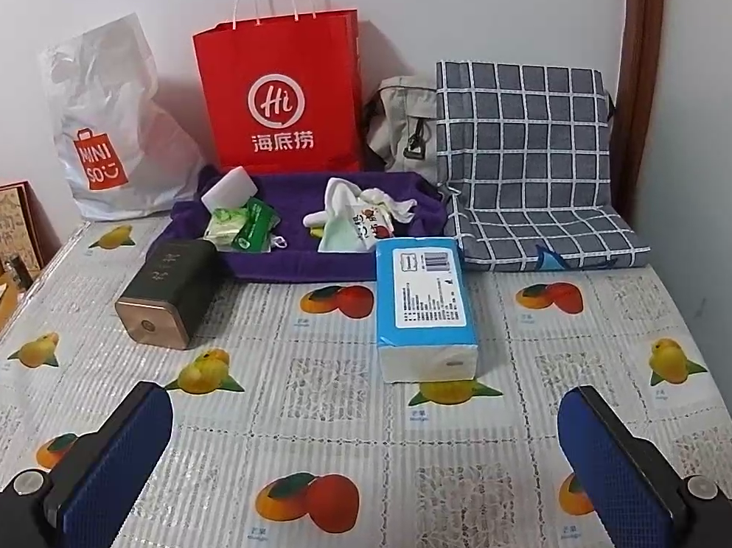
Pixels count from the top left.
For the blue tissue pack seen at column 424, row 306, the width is 88 millimeters.
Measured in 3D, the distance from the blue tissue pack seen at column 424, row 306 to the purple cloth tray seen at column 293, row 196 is 347 millimeters.
